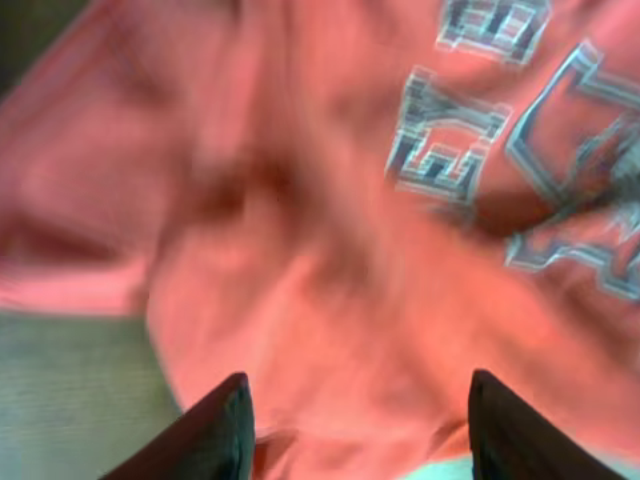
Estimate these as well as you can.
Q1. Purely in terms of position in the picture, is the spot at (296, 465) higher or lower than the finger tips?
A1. lower

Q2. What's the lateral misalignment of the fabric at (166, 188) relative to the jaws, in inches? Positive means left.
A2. 2.7

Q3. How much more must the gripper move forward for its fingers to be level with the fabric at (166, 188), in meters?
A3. 0.072

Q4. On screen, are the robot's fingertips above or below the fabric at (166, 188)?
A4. below

